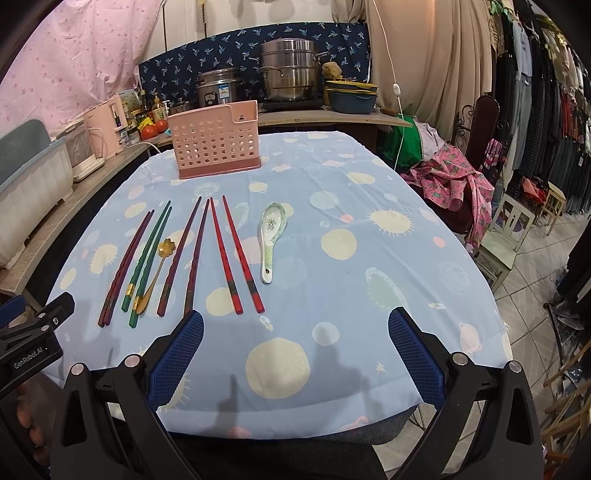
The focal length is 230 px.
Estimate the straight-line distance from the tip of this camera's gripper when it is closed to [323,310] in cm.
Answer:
9.2

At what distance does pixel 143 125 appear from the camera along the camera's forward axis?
35.59 inches

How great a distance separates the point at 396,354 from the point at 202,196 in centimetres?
38.2

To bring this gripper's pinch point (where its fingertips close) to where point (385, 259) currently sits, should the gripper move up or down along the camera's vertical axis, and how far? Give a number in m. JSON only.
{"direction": "up", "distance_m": 0.023}

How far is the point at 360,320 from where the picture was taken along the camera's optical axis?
0.672 feet

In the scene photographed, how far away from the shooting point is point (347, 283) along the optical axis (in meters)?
0.238

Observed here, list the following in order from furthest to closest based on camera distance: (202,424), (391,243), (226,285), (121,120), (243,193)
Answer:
1. (121,120)
2. (243,193)
3. (391,243)
4. (226,285)
5. (202,424)

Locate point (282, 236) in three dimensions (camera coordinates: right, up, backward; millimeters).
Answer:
(-19, 15, -296)

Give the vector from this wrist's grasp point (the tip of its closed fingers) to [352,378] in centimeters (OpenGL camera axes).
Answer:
(4.5, -7.1, -3.5)

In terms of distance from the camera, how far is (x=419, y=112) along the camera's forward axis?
1.117 metres

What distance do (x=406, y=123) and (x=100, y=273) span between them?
108.9cm

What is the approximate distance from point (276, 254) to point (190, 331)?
180mm

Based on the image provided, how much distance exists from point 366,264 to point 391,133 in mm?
957

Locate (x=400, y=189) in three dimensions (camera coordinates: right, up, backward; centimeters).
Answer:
(19.3, 11.0, -38.8)

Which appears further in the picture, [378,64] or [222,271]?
[378,64]

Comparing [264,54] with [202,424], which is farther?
[264,54]

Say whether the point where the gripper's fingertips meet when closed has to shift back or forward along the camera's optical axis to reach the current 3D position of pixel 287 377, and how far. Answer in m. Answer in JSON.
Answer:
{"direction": "forward", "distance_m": 0.038}

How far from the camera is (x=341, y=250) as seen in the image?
0.275 metres

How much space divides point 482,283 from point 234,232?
348mm

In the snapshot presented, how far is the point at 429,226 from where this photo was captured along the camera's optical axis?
30.4 centimetres

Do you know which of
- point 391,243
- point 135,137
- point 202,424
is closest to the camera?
point 202,424

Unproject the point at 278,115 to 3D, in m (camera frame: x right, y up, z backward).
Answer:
(-0.078, 0.552, -0.838)

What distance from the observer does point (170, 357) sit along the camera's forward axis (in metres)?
0.074

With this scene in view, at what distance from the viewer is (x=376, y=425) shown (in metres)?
0.143

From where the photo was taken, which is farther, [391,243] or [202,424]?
[391,243]

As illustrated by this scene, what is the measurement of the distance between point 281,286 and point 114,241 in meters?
0.309
